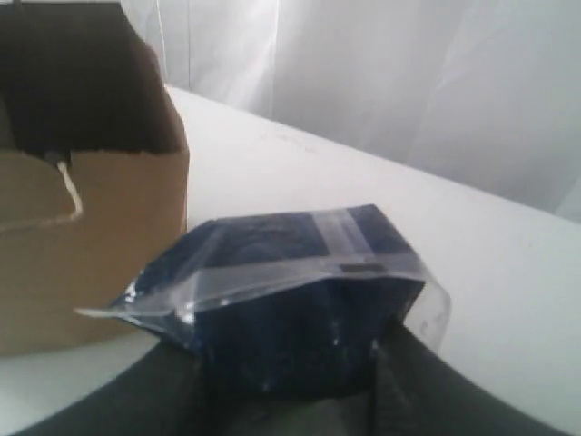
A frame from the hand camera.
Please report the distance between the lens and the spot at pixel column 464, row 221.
Depth: 63.7 cm.
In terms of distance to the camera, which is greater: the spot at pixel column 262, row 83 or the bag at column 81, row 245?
That's the spot at pixel column 262, row 83.
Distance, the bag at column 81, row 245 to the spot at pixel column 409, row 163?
~57.2 cm
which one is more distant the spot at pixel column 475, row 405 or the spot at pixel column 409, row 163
The spot at pixel column 409, row 163 is further away.
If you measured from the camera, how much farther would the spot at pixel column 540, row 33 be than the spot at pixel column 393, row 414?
by 47.4 cm
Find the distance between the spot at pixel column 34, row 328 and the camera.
Roughly 36.2 cm.
